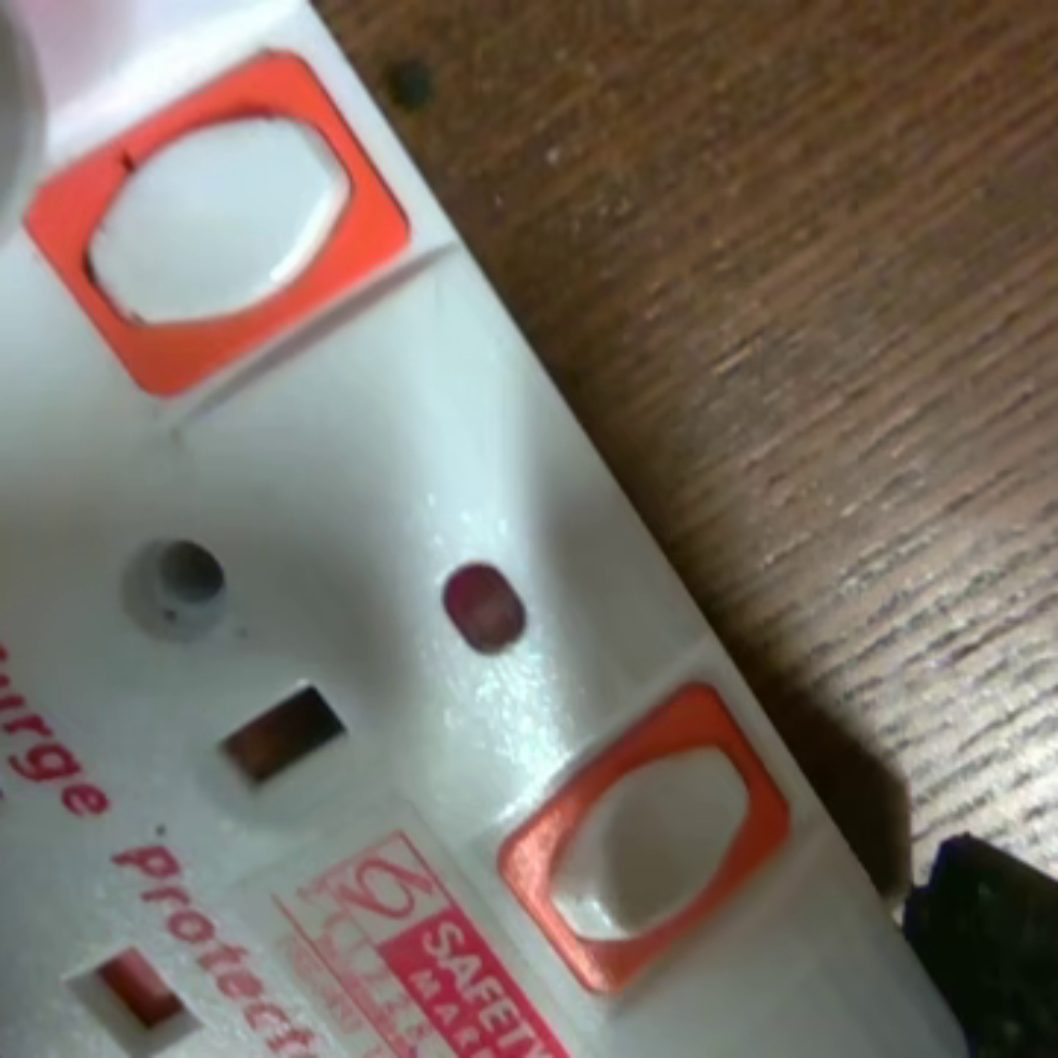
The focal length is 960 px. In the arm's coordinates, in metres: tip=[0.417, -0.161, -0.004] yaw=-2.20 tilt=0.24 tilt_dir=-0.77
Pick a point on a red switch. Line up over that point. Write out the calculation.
Red switch: pixel (627, 833)
Spot straight below the gripper: (471, 876)
Offset right in the picture ≈ 0.011 m
Offset up in the picture ≈ 0.015 m
Picture right, in the arm's axes = (cos(yaw), sin(yaw)) = (cos(-2.20), sin(-2.20)) = (-0.589, -0.808)
Picture up, in the arm's axes = (-sin(yaw), cos(yaw)) = (0.808, -0.589)
Move = offset right × picture right + offset up × picture up = 0.011 × (-0.589, -0.808) + 0.015 × (0.808, -0.589) = (0.006, -0.018) m
Target = tip + move = (0.417, -0.161) + (0.006, -0.018) = (0.423, -0.179) m
Length of the move = √(0.006² + (-0.018)²) = 0.019 m
Lined up to begin with (within 0.02 m)? 0.019 < 0.02, so yes
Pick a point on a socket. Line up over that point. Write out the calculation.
Socket: pixel (277, 648)
Spot straight below the gripper: (471, 876)
Offset right in the picture ≈ -0.015 m
Offset up in the picture ≈ 0.031 m
Picture right, in the arm's axes = (cos(yaw), sin(yaw)) = (cos(-2.20), sin(-2.20)) = (-0.589, -0.808)
Picture up, in the arm's axes = (-sin(yaw), cos(yaw)) = (0.808, -0.589)
Move = offset right × picture right + offset up × picture up = -0.015 × (-0.589, -0.808) + 0.031 × (0.808, -0.589) = (0.034, -0.006) m
Target = tip + move = (0.417, -0.161) + (0.034, -0.006) = (0.451, -0.167) m
Length of the move = √(0.034² + (-0.006)²) = 0.035 m
Lined up to begin with (within 0.02 m)? 0.035 ≥ 0.02, so no
